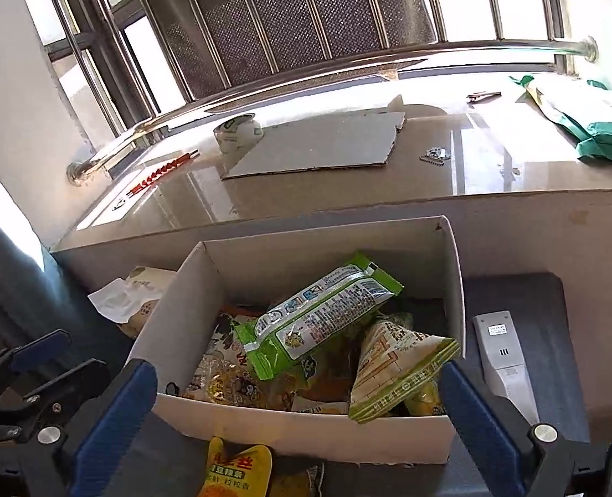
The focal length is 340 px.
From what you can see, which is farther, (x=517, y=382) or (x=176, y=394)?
(x=176, y=394)

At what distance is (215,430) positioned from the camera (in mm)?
274

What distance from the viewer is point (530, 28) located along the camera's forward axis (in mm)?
514

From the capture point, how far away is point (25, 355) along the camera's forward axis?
18.5 centimetres

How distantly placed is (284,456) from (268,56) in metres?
0.76

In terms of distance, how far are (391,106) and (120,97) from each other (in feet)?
2.68

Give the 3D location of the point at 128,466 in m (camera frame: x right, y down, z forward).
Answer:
(-0.213, 0.261, 0.307)

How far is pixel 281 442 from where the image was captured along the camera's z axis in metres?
0.26

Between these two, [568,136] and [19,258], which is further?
[19,258]

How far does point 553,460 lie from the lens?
0.05 m

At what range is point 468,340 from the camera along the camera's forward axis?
1.088ft

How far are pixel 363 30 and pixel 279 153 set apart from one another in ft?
1.15

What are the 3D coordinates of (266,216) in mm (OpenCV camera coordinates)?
(-48, -39, 412)

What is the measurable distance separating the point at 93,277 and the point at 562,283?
815 mm

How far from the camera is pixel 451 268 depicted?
0.959ft

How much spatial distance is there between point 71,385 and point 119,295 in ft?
1.10

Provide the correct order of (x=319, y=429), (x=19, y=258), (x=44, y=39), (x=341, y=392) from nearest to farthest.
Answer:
(x=319, y=429)
(x=341, y=392)
(x=19, y=258)
(x=44, y=39)

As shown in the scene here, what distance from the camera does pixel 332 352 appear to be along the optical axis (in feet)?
1.09

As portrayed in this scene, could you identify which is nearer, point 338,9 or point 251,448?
point 251,448

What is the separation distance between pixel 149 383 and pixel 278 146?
1.763ft

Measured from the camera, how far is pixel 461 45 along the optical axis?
1.834 ft

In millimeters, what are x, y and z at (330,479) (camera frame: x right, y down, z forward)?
(24, 211, 260)

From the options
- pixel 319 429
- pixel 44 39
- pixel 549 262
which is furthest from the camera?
pixel 44 39
